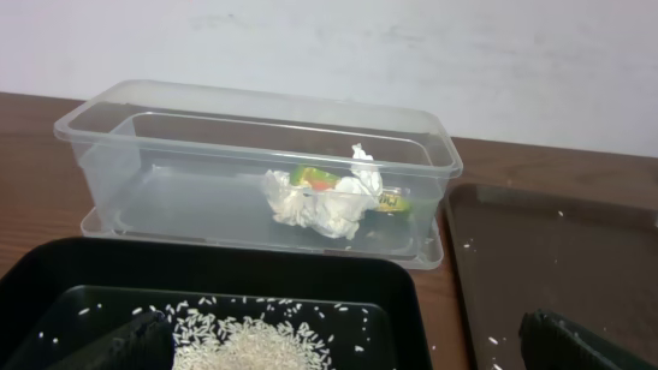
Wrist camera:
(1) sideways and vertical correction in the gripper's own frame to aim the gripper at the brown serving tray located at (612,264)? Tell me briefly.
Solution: Go 27.1 cm right and 16.4 cm down.
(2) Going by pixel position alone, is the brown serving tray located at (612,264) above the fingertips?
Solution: Yes.
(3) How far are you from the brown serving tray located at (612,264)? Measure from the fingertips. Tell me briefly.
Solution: Looks like 40.2 cm.
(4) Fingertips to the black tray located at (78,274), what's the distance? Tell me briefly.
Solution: It's 28.5 cm.
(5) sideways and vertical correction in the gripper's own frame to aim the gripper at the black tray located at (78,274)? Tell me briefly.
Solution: Move 20.2 cm left and 11.4 cm down.
